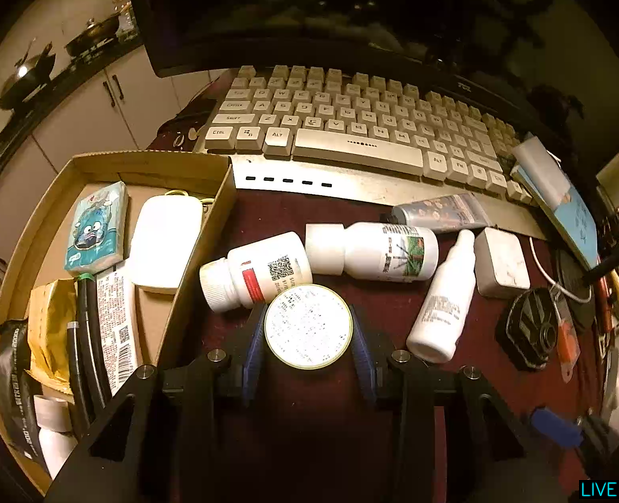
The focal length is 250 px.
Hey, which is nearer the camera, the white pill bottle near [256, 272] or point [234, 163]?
white pill bottle near [256, 272]
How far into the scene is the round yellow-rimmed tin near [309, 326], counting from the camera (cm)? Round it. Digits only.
10
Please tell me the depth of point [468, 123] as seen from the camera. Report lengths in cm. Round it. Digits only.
20
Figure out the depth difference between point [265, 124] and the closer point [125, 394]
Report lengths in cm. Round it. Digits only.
13
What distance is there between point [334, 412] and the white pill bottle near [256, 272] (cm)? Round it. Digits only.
9
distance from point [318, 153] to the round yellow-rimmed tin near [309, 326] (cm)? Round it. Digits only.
13
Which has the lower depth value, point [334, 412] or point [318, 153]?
point [334, 412]
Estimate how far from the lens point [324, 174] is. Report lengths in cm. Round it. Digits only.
18
